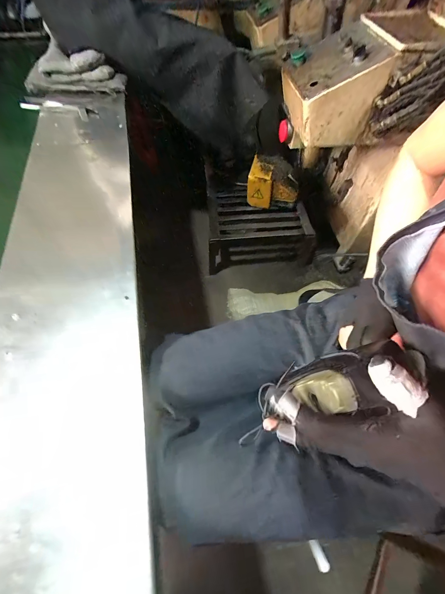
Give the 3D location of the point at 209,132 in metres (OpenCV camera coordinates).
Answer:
(-0.049, -0.646, 1.011)

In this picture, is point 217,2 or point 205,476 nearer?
point 205,476

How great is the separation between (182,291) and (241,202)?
525mm

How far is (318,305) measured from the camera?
48.1 cm

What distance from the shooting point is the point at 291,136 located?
2.942ft

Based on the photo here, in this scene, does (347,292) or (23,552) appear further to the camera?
(347,292)

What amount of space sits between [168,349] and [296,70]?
84.3 centimetres

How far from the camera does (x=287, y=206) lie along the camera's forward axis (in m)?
1.17

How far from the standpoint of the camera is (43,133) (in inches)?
29.53

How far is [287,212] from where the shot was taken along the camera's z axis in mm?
1181

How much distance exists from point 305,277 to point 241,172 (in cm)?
62.2

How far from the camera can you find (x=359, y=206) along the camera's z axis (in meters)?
1.11

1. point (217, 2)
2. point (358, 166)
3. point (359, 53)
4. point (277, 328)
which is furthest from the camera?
point (217, 2)

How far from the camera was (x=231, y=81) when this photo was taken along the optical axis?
2.748 feet

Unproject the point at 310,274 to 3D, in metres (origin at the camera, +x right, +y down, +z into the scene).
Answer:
(0.453, -0.116, 1.324)

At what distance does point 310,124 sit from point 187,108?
1.368 feet

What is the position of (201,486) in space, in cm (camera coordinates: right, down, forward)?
(-2.6, 23.6, 32.1)

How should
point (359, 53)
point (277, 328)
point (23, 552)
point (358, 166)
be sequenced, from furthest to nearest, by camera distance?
point (358, 166)
point (359, 53)
point (277, 328)
point (23, 552)

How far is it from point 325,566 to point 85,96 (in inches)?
44.93

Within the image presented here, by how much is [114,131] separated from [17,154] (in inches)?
12.60

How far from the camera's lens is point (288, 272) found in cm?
134.6

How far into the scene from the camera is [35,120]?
0.72 metres

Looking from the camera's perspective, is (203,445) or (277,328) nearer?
(203,445)
